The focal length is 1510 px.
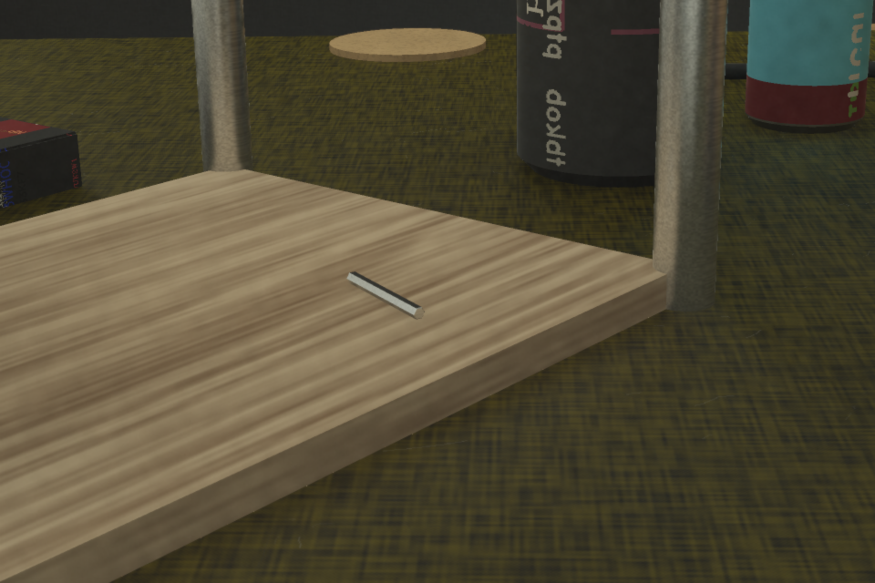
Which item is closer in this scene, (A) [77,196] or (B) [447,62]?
(A) [77,196]

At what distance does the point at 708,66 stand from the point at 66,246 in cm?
21.2

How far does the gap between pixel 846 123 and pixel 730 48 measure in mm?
216

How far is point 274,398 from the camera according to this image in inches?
14.43

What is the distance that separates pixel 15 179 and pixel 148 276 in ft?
0.479

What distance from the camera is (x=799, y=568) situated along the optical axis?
30.6cm

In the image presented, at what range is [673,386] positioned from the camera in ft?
1.305

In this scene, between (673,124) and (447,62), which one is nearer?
(673,124)

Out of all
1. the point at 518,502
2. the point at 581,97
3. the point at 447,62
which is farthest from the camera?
the point at 447,62

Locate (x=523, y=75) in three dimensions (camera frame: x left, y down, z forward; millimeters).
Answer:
(-34, -85, 595)

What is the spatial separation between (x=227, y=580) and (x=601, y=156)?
0.312 m

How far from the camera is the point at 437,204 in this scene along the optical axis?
1.867 feet

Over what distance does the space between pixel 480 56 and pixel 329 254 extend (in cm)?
40.8

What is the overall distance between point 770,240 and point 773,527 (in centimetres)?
21.0

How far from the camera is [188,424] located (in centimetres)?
35.3

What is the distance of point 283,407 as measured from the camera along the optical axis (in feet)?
1.185

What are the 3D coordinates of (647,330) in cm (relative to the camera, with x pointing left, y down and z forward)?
(-6.1, 1.1, 43.8)

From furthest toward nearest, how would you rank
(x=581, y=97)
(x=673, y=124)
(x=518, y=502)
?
(x=581, y=97) → (x=673, y=124) → (x=518, y=502)

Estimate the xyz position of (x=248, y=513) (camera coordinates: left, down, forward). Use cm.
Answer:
(4.2, 4.9, 33.3)

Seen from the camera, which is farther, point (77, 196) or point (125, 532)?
point (77, 196)

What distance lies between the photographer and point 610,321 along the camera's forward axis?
43.2 cm

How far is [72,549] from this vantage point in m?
0.297

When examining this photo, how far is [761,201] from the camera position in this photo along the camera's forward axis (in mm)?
564
